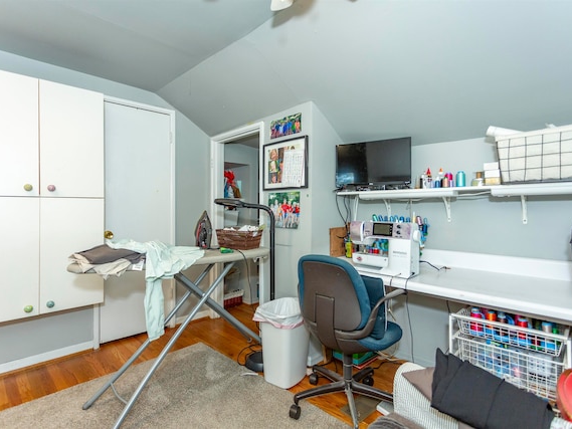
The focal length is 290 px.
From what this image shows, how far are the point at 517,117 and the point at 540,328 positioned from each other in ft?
3.97

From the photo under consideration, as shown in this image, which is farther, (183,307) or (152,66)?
(183,307)

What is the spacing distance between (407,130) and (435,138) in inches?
8.1

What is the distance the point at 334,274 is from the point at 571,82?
62.1 inches

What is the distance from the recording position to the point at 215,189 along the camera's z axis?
10.9ft

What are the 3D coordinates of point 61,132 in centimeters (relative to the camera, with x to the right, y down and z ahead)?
(-163, -60, 210)

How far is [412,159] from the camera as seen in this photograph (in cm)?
234

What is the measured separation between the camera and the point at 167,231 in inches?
117

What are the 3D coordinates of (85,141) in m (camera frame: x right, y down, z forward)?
(-1.53, -0.56, 2.20)

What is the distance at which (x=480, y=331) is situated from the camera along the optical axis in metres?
1.69

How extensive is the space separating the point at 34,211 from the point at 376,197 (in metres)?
2.48

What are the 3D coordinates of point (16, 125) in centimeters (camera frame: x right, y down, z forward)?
(-180, -60, 192)

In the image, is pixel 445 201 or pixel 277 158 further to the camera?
pixel 277 158

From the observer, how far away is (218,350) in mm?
2526

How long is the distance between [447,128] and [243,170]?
2.60m

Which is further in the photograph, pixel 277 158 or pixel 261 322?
pixel 277 158

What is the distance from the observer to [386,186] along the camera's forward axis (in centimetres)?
227

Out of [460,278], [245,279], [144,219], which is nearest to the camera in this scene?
[460,278]

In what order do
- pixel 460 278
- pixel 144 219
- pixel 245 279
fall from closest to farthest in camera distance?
pixel 460 278 → pixel 144 219 → pixel 245 279

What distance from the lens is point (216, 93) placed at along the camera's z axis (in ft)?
8.71

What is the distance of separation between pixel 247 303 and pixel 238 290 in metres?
0.20

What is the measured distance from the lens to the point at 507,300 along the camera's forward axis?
144cm

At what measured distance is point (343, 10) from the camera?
165 centimetres
